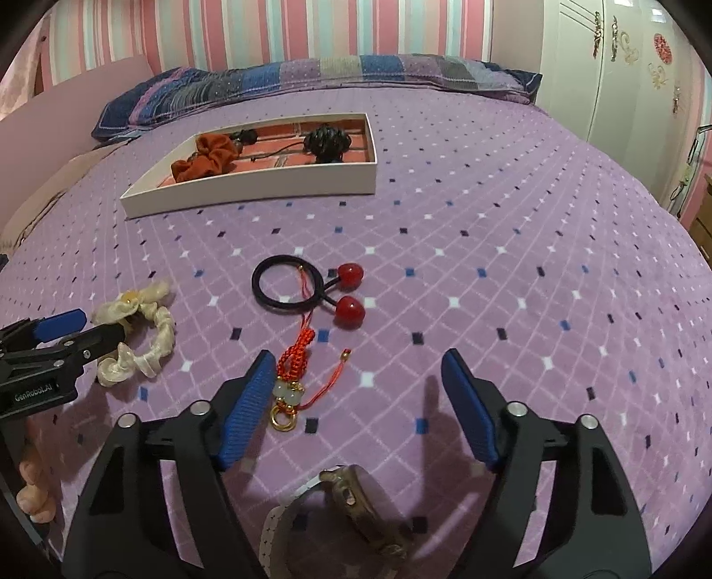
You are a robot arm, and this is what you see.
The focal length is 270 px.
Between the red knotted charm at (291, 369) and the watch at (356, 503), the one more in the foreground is the watch.
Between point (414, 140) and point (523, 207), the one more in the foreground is point (523, 207).
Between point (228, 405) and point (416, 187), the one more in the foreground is point (228, 405).
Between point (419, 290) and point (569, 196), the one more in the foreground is point (419, 290).
